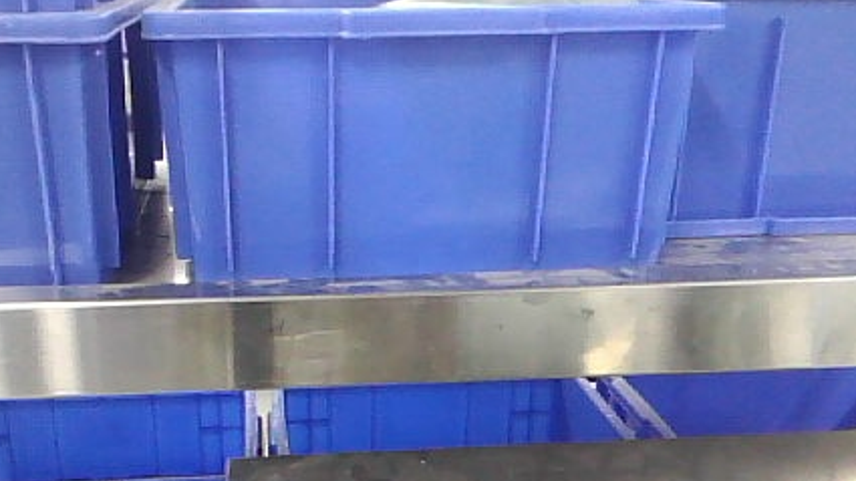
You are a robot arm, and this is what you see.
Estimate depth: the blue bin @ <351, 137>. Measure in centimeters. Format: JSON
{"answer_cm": 61.0}

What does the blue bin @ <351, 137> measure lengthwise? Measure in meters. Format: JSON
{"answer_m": 0.319}

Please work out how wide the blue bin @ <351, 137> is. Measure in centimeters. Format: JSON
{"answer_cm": 16.1}

